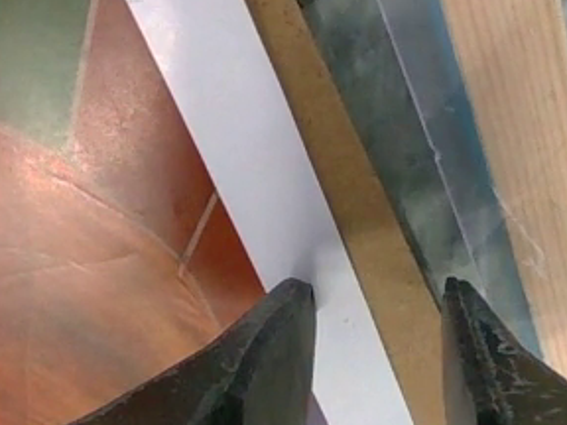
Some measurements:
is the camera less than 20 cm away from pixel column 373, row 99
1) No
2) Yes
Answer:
2
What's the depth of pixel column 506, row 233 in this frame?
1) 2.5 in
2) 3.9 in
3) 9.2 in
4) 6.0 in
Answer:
4
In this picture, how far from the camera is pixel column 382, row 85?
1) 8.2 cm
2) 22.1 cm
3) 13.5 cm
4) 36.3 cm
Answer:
3
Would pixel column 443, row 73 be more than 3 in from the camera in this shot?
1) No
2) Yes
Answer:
2
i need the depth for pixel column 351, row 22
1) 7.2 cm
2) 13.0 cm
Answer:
2
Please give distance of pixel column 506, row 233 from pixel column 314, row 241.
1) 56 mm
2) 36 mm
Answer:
2
